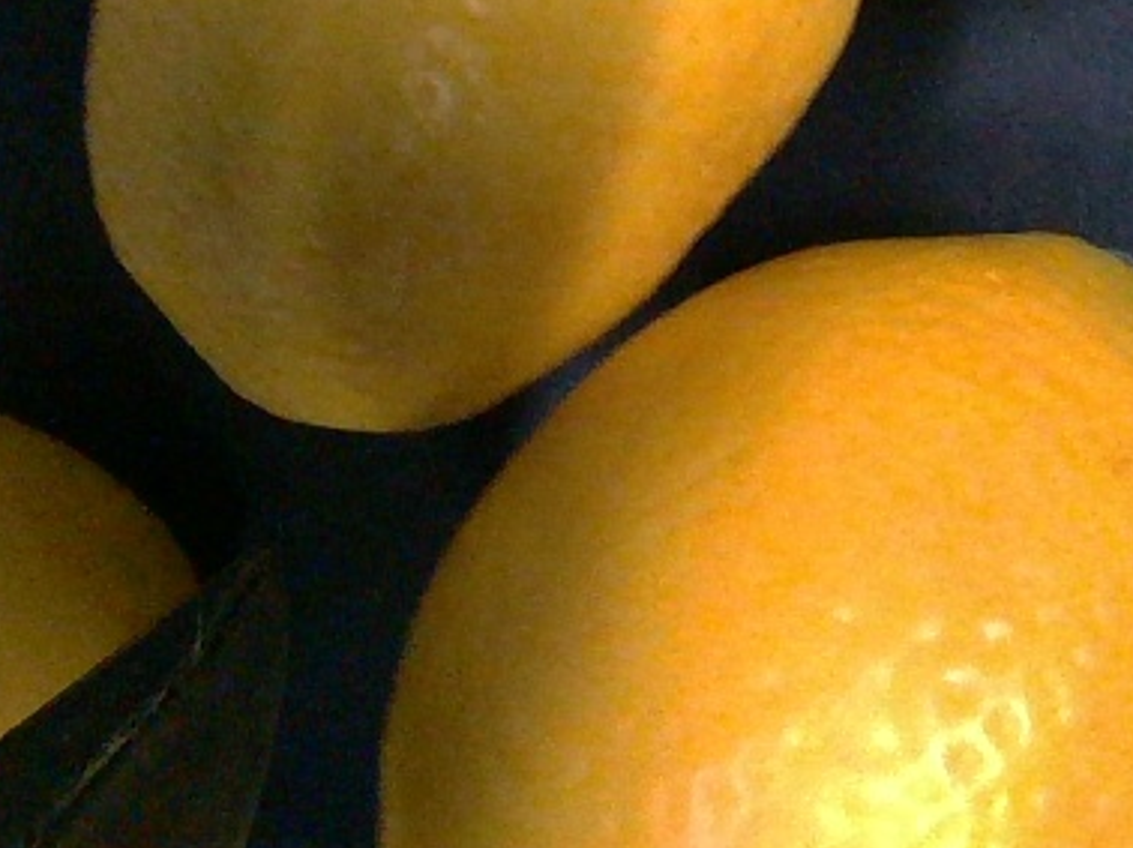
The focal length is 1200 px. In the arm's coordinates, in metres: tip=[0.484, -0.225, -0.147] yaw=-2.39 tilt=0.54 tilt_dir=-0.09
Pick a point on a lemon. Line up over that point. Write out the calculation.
Lemon: at (828, 651)
Spot straight below the gripper: (772, 602)
Error right in the image ≈ 0.011 m
Error up in the image ≈ 0.007 m, after correcting for the viewing angle (in raw pixels, the point is below the landing spot)
Image right, in the arm's axes = (cos(yaw), sin(yaw)) = (cos(-2.39), sin(-2.39)) = (-0.731, -0.683)
Image up, in the arm's axes = (-sin(yaw), cos(yaw)) = (0.683, -0.731)
Move = error right × image right + error up × image up = 0.011 × (-0.731, -0.683) + 0.007 × (0.683, -0.731) = (-0.003, -0.013) m
Target = tip + move = (0.484, -0.225) + (-0.003, -0.013) = (0.481, -0.238) m
Distance to move = √((-0.003)² + (-0.013)²) = 0.013 m
Lined up before the move (within 0.02 m)? 0.013 < 0.02, so yes
